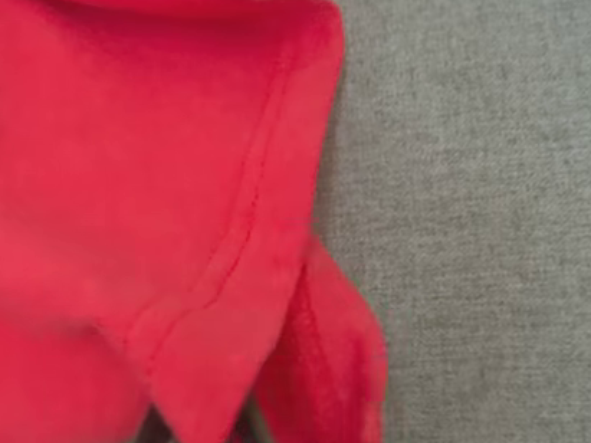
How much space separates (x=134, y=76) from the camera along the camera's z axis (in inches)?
7.28

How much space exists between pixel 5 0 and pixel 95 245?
8.6 cm

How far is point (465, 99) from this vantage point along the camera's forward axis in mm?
175

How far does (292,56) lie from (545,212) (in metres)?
0.070

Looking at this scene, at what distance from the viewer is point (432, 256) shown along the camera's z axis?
0.163 metres

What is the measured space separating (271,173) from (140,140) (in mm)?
36

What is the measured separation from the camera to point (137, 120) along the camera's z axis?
0.588 feet

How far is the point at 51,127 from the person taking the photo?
0.178 metres

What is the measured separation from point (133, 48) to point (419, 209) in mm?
85

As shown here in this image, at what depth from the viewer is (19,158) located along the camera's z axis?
17.3 cm

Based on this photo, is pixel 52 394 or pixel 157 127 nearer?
pixel 52 394

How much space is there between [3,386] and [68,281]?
34 millimetres

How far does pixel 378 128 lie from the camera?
0.176 metres

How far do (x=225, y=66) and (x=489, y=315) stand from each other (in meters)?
0.088

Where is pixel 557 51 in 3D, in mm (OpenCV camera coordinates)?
(61, -39, 177)

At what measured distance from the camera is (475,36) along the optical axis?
18.2cm

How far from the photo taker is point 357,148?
175mm

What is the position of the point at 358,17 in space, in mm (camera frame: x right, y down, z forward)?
(16, -51, 189)

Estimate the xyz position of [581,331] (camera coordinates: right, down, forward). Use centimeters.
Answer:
(6.0, 2.3, 15.2)
